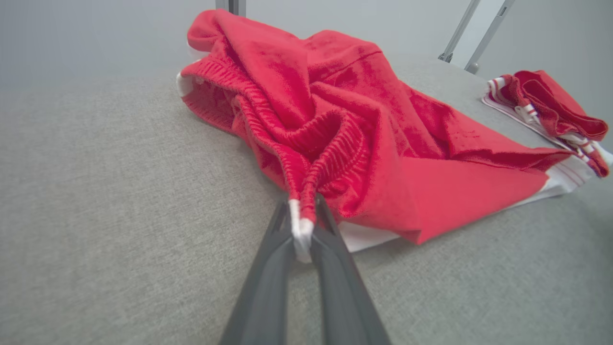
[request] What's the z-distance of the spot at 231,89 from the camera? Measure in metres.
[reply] 0.138 m
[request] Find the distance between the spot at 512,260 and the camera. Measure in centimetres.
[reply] 14.6 cm
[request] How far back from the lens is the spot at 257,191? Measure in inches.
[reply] 5.6 in
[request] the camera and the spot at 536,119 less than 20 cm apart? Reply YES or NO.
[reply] NO
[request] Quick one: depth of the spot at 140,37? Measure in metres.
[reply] 0.428 m
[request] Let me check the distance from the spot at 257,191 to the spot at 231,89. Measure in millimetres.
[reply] 62 mm
